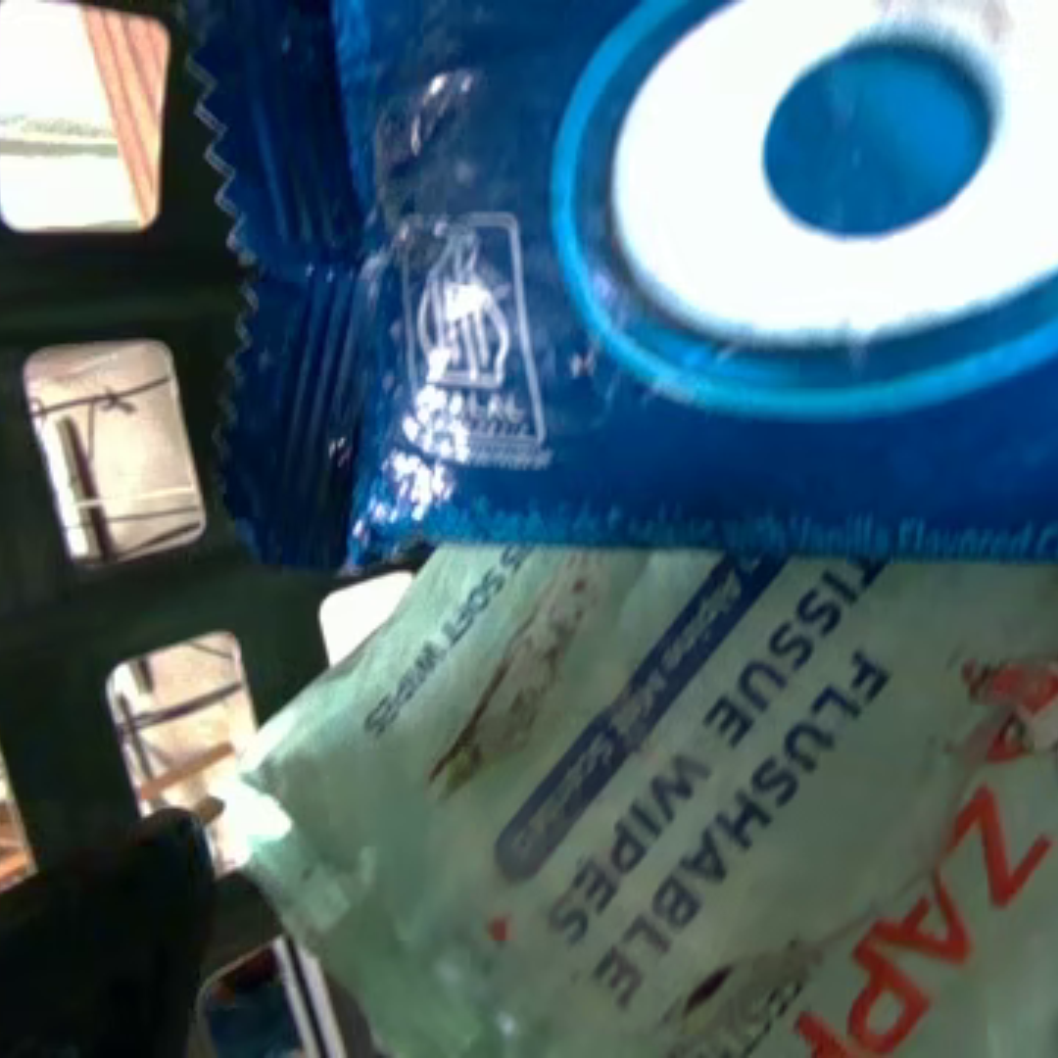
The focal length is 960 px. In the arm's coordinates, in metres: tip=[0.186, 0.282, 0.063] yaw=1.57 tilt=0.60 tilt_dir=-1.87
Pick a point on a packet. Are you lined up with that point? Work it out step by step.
Packet: at (759, 894)
Going straight down, the gripper lands at: (656, 869)
Gap right in the picture: about 0.018 m
Gap up in the picture: about 0.013 m, ignoring height (the point only appears below the landing spot because of the viewpoint)
Picture right, in the arm's axes = (cos(yaw), sin(yaw)) = (cos(1.57), sin(1.57)) = (0.001, 1.000)
Picture up, in the arm's axes = (-sin(yaw), cos(yaw)) = (-1.000, 0.001)
Move = gap right * picture right + gap up * picture up = 0.018 * (0.001, 1.000) + 0.013 * (-1.000, 0.001) = (-0.013, 0.018) m
New position = tip + move = (0.186, 0.282) + (-0.013, 0.018) = (0.173, 0.300) m
Distance to move = sqrt((-0.013)^2 + 0.018^2) = 0.022 m
Lined up (within 0.02 m)? 0.022 >= 0.02, so no
